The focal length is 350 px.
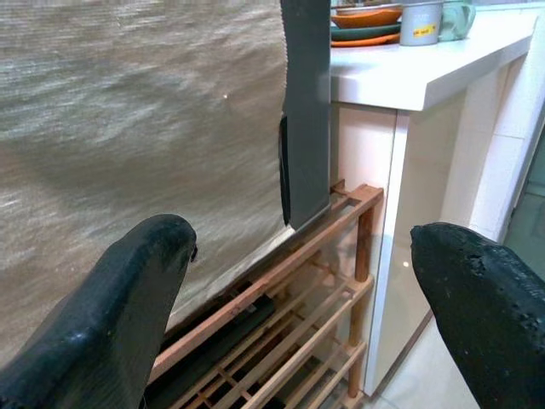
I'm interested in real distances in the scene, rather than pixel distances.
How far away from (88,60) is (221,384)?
0.434 meters

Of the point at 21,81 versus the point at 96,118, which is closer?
the point at 21,81

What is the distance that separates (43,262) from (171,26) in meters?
0.165

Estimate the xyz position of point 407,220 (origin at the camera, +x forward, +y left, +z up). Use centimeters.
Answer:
(58.6, -23.0, -3.2)

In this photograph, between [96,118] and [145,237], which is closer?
[145,237]

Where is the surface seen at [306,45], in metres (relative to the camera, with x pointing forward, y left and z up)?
(0.330, -0.032, 0.149)

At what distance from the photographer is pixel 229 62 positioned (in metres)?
0.256

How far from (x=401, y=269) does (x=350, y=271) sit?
10.6cm

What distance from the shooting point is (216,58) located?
247mm

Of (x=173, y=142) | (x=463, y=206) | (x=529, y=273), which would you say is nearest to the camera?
(x=529, y=273)

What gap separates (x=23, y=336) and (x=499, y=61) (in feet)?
2.671

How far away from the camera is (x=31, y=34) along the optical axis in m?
0.171

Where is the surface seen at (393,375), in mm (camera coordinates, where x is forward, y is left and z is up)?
(890, -314, -451)

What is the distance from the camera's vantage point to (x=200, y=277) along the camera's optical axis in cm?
31.1

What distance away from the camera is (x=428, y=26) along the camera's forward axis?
2.485 ft

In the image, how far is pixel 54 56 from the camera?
0.590 ft

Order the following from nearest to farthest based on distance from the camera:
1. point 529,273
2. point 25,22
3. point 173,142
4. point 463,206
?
1. point 529,273
2. point 25,22
3. point 173,142
4. point 463,206

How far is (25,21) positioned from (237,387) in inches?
17.82

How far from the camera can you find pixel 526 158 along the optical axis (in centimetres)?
85.8

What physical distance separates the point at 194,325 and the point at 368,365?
0.557m

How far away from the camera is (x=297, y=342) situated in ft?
1.815

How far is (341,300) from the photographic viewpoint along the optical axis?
616 mm

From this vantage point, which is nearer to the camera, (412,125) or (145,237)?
(145,237)
